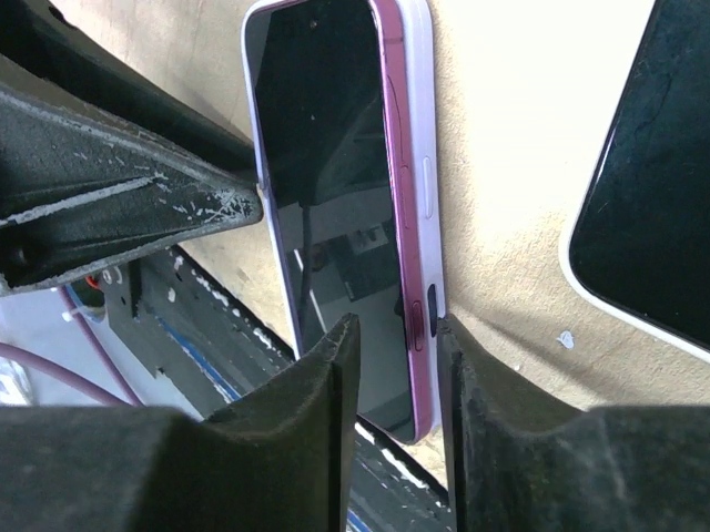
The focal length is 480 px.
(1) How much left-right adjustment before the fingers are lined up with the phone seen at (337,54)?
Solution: 17 millimetres to the left or so.
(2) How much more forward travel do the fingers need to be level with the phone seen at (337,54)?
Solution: Estimated 54 millimetres.
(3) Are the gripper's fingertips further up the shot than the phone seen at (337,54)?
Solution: No.
